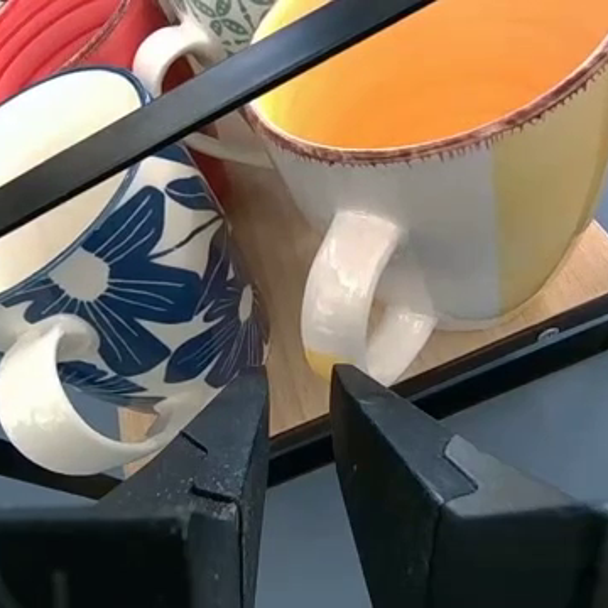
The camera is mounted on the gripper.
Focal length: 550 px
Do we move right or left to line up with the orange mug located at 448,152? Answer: In the photo, the orange mug located at 448,152 is found to the right of the gripper.
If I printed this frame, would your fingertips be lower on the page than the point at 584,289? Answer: Yes.
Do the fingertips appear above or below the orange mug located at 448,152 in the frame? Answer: In the frame, the fingertips are below the orange mug located at 448,152.
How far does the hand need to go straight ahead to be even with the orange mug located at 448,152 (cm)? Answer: The axial distance from the jaws to the orange mug located at 448,152 is 3.6cm.
